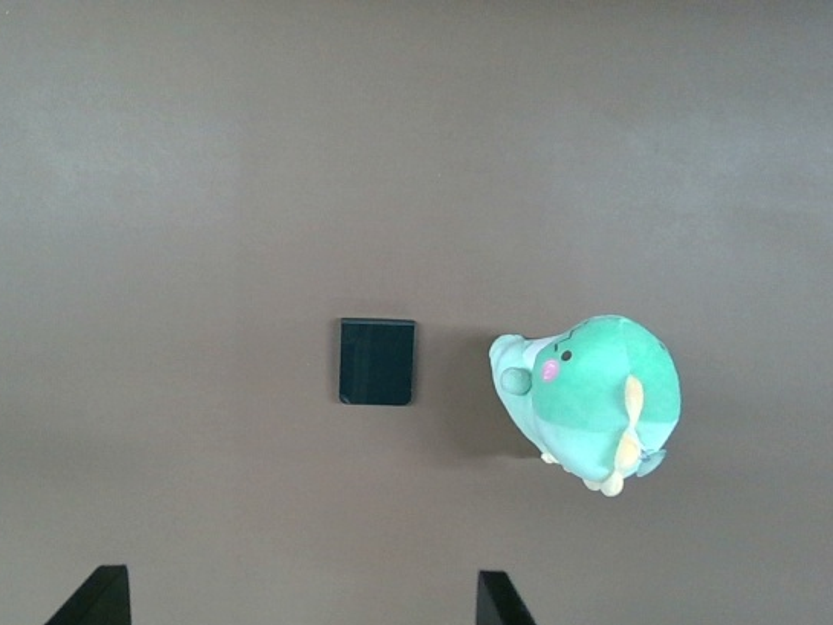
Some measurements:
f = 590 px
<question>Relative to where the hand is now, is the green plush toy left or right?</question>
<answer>Right</answer>
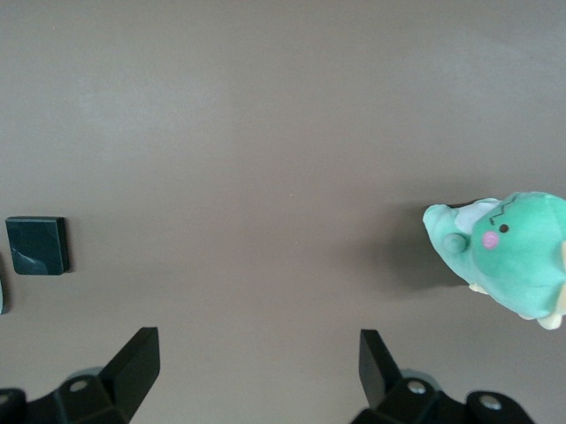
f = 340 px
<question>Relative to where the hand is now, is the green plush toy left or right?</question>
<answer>Right</answer>
